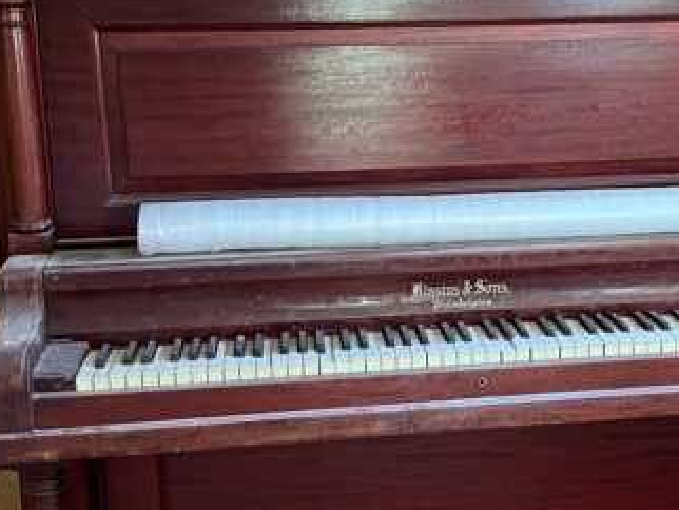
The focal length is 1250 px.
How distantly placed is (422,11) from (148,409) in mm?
783

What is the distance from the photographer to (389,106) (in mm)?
2129

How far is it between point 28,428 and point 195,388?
0.24 m

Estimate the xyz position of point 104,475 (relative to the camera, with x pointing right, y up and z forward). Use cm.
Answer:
(-41, -39, 225)

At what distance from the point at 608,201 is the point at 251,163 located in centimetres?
60

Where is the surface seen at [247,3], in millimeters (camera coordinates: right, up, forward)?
(-145, 408, 2067)

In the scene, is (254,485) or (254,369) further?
(254,485)

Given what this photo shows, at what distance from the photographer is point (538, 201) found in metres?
2.07

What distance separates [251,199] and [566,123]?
21.8 inches

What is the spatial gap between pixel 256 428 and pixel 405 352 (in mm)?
251

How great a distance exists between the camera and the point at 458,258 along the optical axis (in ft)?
6.59

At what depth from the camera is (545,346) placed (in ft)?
6.25

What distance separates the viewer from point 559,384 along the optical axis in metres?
1.90

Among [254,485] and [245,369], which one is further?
[254,485]

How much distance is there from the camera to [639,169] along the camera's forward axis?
2.17 m

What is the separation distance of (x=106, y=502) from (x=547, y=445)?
0.80 m

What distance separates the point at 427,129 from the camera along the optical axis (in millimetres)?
2140

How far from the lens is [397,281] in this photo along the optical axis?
2037mm

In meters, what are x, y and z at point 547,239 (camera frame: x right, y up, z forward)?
(0.34, 0.03, 2.05)

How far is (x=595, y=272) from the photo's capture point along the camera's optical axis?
205 cm
